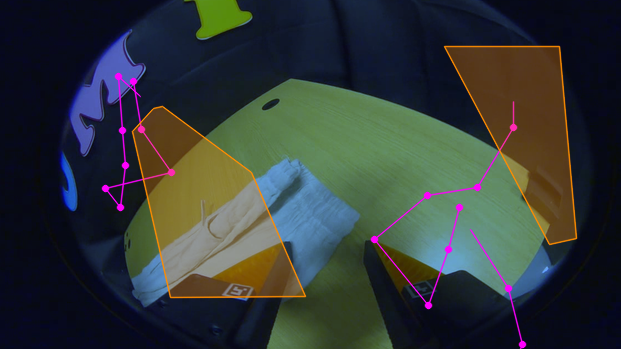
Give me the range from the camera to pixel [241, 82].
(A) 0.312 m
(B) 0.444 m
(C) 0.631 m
B
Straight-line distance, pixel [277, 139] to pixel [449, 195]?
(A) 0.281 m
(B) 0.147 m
A
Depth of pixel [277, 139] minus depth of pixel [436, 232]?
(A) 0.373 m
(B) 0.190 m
B
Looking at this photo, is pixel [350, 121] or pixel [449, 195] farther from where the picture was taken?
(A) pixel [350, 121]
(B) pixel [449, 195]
A
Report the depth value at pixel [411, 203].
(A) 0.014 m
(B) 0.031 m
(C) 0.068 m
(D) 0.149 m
D
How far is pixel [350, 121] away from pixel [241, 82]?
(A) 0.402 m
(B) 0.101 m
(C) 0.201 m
A
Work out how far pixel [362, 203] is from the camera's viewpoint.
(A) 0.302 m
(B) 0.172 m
B
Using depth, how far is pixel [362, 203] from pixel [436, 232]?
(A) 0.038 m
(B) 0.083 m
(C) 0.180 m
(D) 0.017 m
B
